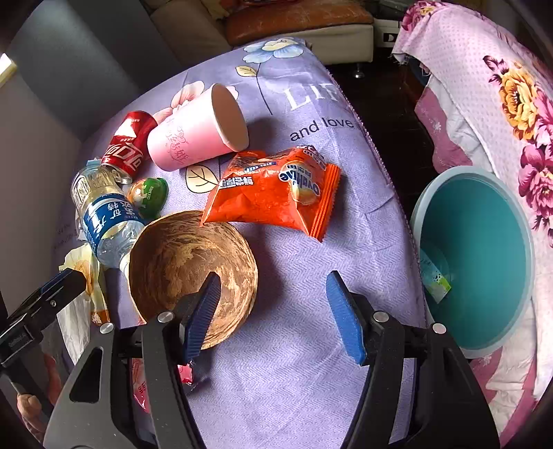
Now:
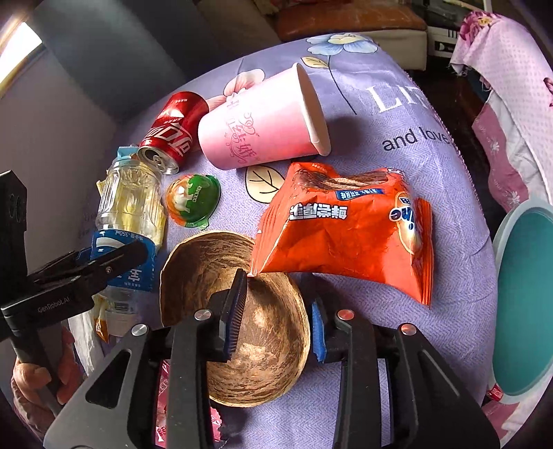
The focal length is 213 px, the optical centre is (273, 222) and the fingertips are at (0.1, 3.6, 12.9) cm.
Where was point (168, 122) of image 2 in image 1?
[123, 140]
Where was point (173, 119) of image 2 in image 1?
[127, 138]
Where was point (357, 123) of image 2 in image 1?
[272, 121]
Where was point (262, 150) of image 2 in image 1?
[192, 153]
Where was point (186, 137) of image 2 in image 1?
[137, 155]
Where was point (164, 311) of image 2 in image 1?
[132, 291]
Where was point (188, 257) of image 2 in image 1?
[150, 239]
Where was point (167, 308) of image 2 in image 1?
[134, 289]
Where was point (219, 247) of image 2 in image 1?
[176, 228]
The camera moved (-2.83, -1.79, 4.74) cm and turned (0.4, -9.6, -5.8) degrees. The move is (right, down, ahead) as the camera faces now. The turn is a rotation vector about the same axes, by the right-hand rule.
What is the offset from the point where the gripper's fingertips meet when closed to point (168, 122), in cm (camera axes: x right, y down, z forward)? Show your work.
Match in image 1: (123, 140)
Lens distortion: too large to triangulate
Depth ≈ 19.6 cm
Right of the camera ≈ -11.7 cm
Down from the camera ≈ -11.1 cm
From the fingertips = (right, down, depth) − fingertips = (-11.7, -11.1, 19.6) − (0.1, 3.6, 12.9) = (-11.8, -14.7, 6.7) cm
Is that point where the fingertips would close? no
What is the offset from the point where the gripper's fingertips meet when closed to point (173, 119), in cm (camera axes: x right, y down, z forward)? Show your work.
Match in image 1: (127, 138)
Lens distortion: too large to triangulate
Depth ≈ 19.6 cm
Right of the camera ≈ -11.0 cm
Down from the camera ≈ -11.3 cm
From the fingertips = (right, down, depth) − fingertips = (-11.0, -11.3, 19.6) − (0.1, 3.6, 12.9) = (-11.1, -14.9, 6.7) cm
Is that point where the fingertips would close? no
